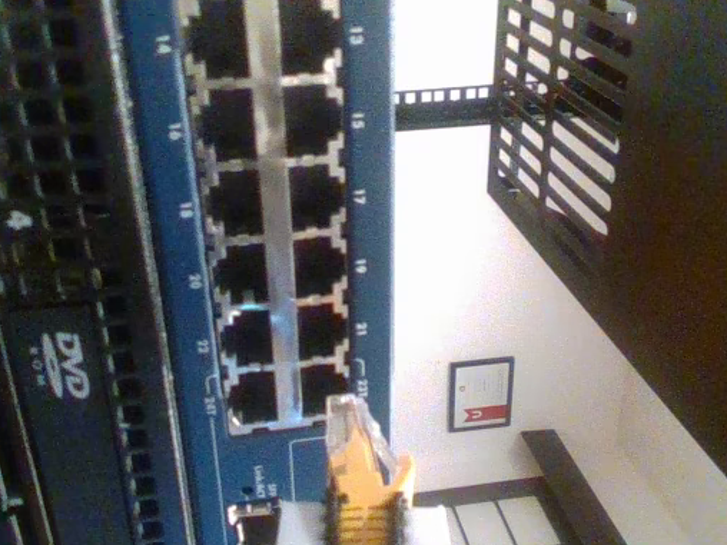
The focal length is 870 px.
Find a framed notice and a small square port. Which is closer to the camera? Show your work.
Framed notice: at (478, 382), depth ≈ 348.7 cm
Small square port: at (312, 113), depth ≈ 14.9 cm
Comparison: 14.9 < 348.7
Answer: small square port
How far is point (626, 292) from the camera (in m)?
0.406
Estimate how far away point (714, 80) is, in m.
0.319
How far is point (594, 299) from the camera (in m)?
0.443
